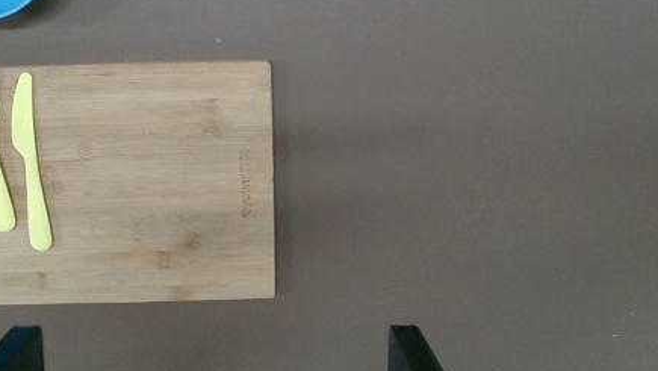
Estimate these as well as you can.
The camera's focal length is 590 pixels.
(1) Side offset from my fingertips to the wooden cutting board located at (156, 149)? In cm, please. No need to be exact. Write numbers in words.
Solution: Eight centimetres to the left.
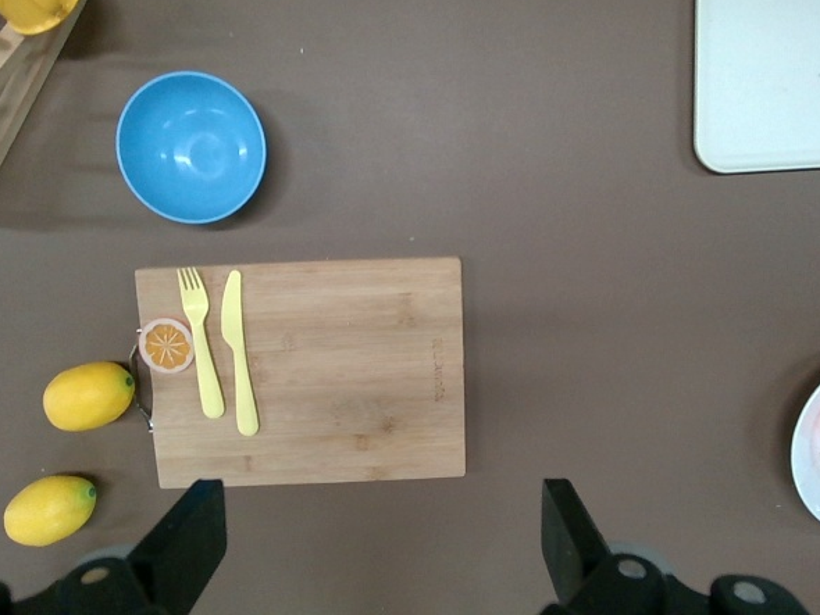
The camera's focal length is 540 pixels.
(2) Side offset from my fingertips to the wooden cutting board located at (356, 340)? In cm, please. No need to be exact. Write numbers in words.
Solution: Five centimetres to the left.
